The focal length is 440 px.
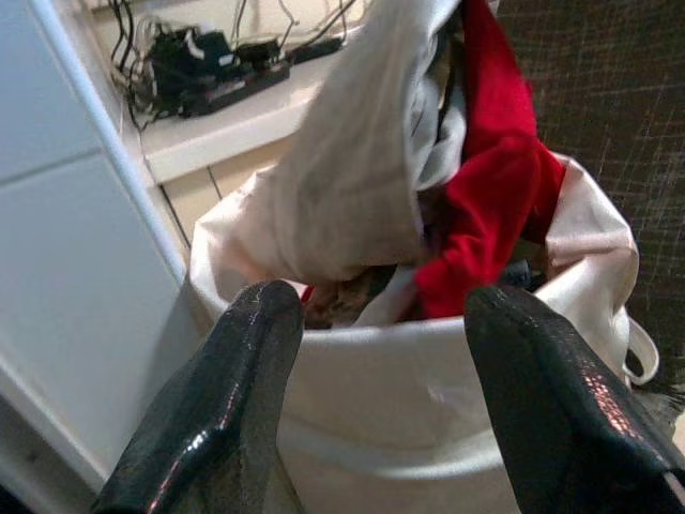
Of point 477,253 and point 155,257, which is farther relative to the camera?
point 155,257

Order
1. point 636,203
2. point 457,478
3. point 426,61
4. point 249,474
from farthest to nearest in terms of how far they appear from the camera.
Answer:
point 636,203 → point 457,478 → point 426,61 → point 249,474

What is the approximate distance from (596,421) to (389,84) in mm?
192

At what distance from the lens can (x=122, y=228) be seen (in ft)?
1.005

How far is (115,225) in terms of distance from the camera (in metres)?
0.303

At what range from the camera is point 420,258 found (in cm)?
25.2

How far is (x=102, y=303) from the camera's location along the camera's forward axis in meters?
0.320

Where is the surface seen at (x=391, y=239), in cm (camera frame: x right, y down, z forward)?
(2.7, -1.5, 25.6)

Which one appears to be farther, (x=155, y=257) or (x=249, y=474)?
(x=155, y=257)

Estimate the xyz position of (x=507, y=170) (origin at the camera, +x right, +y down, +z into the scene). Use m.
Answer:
(0.086, -0.050, 0.228)

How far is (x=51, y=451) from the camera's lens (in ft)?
1.102

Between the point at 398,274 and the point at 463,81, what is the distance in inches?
4.64

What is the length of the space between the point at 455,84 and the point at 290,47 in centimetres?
87.6

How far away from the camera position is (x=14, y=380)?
299mm

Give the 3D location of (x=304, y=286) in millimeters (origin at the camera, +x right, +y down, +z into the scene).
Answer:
(-34, 17, 350)

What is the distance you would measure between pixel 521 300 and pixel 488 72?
0.197 meters

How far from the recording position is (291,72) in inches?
34.19

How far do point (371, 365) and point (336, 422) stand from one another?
59mm

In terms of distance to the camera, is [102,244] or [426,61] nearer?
[426,61]

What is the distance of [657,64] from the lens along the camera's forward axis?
1.456 ft

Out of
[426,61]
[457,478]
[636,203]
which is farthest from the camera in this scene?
[636,203]

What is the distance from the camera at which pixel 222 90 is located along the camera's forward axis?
2.405 feet

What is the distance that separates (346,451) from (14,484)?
0.265 m
